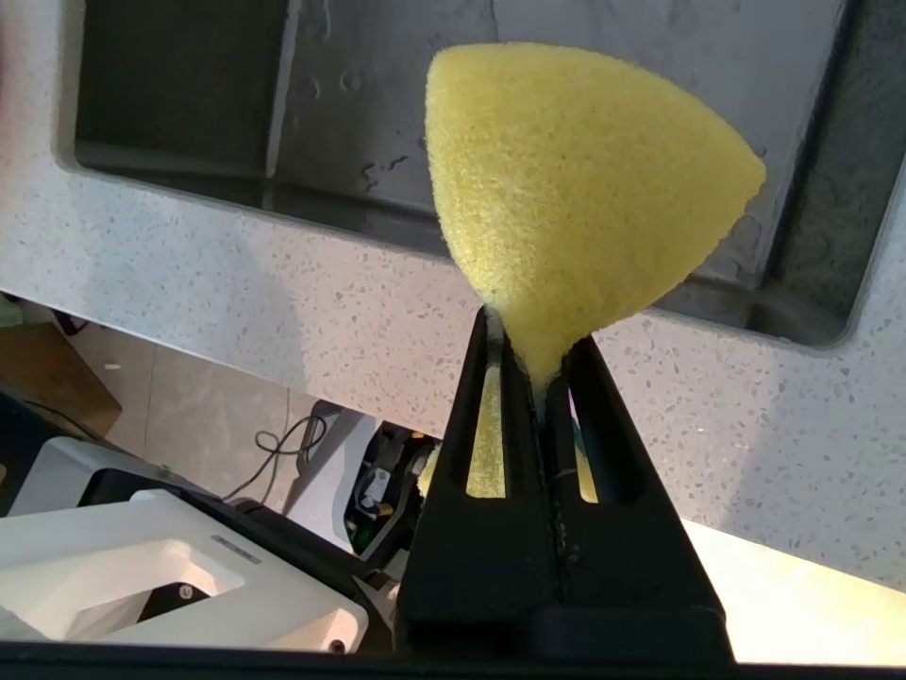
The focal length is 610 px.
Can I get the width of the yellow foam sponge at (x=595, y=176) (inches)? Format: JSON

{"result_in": 2.0}

